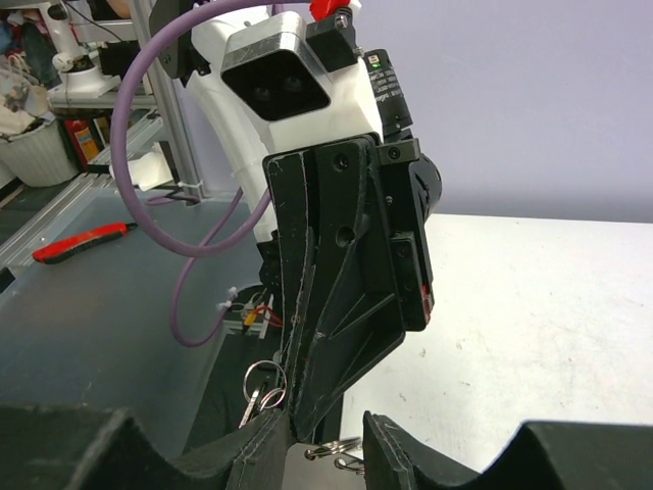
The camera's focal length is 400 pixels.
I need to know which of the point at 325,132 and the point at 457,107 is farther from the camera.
the point at 457,107
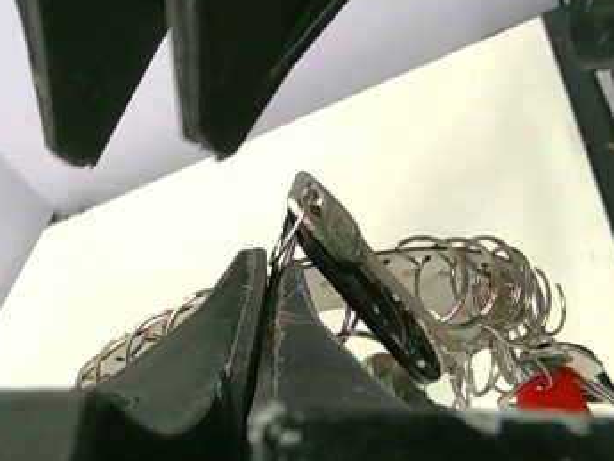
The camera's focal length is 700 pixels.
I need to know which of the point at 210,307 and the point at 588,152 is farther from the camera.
the point at 588,152
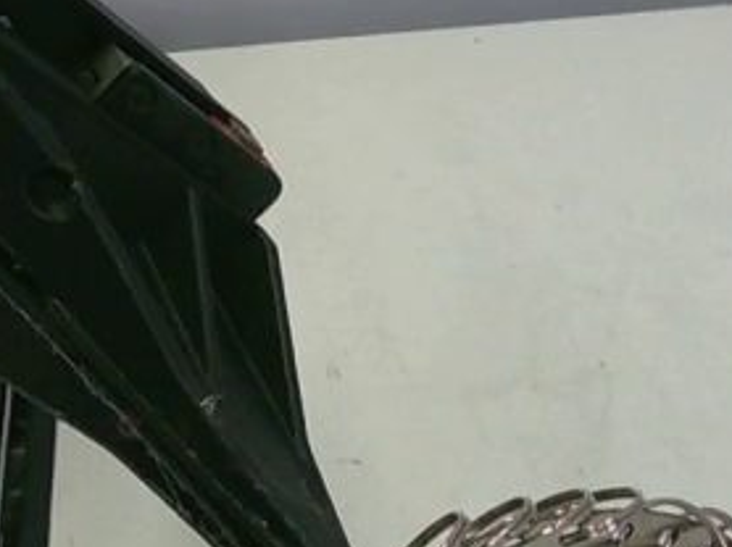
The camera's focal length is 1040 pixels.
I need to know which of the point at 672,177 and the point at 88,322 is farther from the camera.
the point at 672,177
